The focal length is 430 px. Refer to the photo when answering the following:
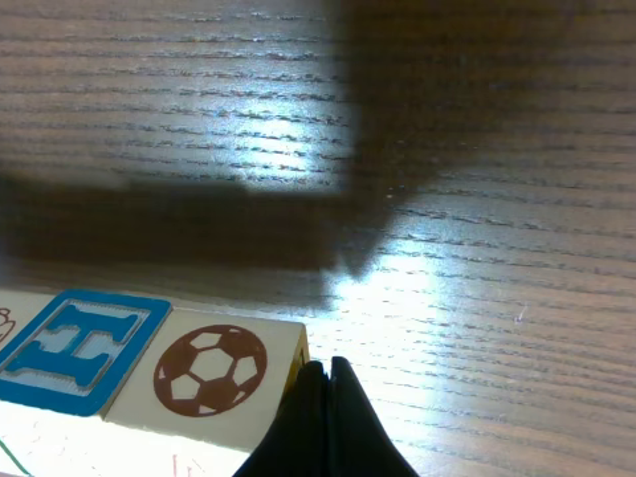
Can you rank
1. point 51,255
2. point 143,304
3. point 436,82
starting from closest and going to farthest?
point 436,82
point 143,304
point 51,255

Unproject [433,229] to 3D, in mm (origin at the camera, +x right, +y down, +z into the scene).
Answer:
(25, -2, 94)

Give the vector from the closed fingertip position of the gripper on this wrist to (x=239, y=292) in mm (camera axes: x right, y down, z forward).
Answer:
(-21, -20, 22)

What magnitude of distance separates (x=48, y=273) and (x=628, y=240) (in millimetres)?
150

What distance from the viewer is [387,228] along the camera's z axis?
96 millimetres

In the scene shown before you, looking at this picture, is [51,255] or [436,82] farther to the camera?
[51,255]

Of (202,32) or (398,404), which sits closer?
(202,32)

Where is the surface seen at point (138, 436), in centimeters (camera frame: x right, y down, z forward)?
(-3.3, 3.6, 7.8)

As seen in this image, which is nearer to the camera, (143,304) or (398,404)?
(143,304)

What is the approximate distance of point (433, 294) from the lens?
0.344ft

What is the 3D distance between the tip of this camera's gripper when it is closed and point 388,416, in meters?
0.052

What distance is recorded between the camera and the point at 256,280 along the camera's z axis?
11.3 cm

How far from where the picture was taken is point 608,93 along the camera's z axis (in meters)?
0.073

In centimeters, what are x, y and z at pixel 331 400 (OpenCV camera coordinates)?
(0.2, 2.8, 7.5)

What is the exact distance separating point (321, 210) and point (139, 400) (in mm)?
53

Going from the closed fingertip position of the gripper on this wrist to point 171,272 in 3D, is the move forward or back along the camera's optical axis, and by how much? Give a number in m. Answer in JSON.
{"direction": "forward", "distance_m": 0.022}

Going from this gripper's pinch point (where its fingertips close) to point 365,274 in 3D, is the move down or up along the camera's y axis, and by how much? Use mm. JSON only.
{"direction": "up", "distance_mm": 26}

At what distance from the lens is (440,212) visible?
3.61 inches

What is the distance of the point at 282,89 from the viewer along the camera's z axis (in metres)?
0.083

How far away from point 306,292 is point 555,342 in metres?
0.063

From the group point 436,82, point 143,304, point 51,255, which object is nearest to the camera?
point 436,82

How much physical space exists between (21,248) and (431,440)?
0.138m

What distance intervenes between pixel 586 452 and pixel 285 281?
10.5 centimetres

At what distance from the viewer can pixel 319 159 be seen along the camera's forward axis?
0.090 metres

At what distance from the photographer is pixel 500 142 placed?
0.266ft

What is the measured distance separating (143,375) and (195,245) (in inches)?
1.40

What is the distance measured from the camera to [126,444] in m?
0.081
